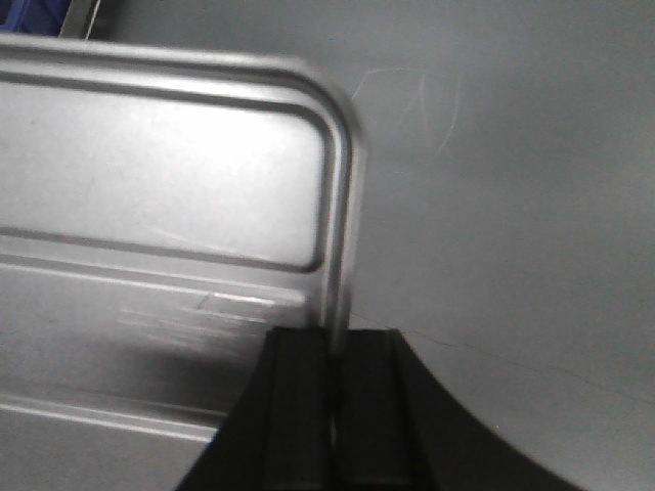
### What distance separates the surface at (128, 223) from the camera? [cm] A rough figure will do. Reply in plain English.
About 13 centimetres.

### From the camera, how far is the surface at (66, 410)? [cm] A rough figure will do. Reply in plain English.
I'd say 14 centimetres.

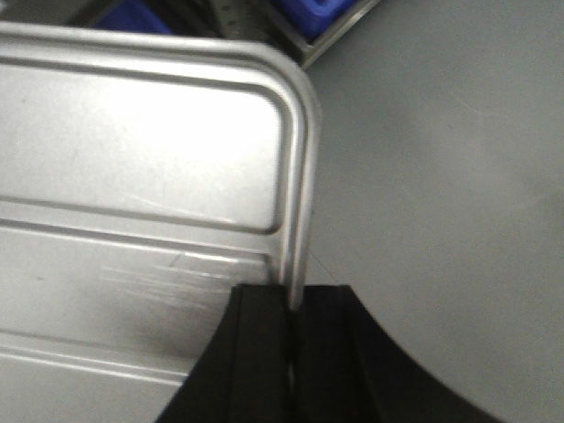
### What distance separates the surface at (331, 321) from the camera? [cm] A rough figure will do. Reply in plain English.
About 10 centimetres.

### From the camera, how far is the surface at (339, 409)? [cm] A rough figure will do. Reply in plain English.
I'd say 8 centimetres.

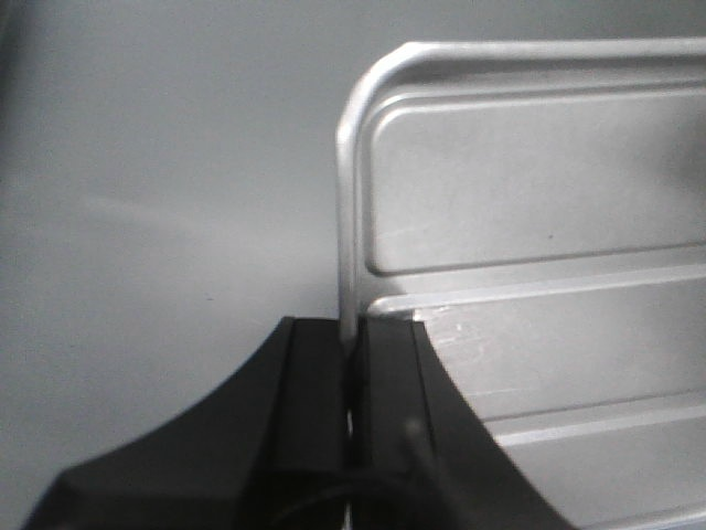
### What distance separates the surface at (182, 438) from the camera? [cm] A rough figure will do. Reply in plain English.
About 7 centimetres.

### From the camera, how far is the surface at (357, 311)? [cm] A rough figure will do. Reply in plain English.
I'd say 12 centimetres.

